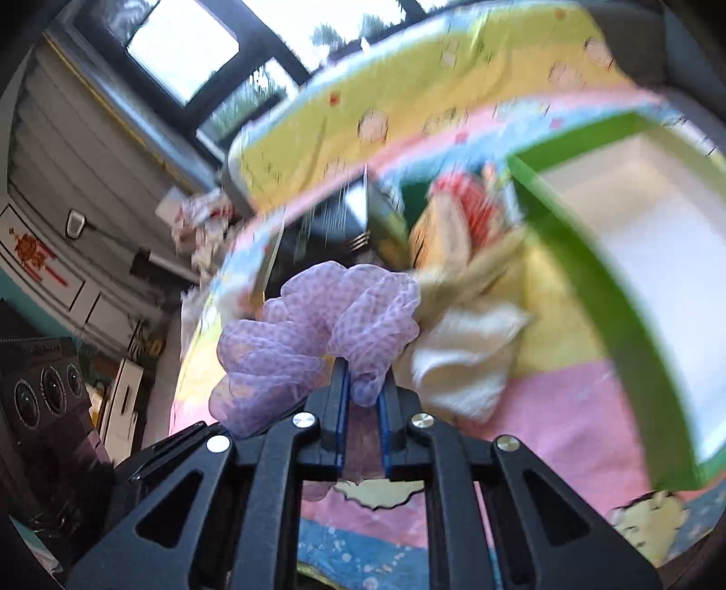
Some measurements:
The distance between the lens and the cream towel at pixel (458, 363) is 0.164 m.
From the spot at pixel (420, 136) to the cream towel at pixel (458, 363) it is 0.431 m.
From where the picture was taken, the spot at pixel (464, 81) is about 0.396 m away.
The estimated distance from the spot at pixel (183, 209) to the spot at pixel (354, 462) is 0.879 m.
From the viewpoint of this photo, the spot at pixel (354, 462) is 0.099 m away.
The real-world distance between the spot at pixel (501, 159) and the spot at pixel (464, 81) is approximately 0.262 m.
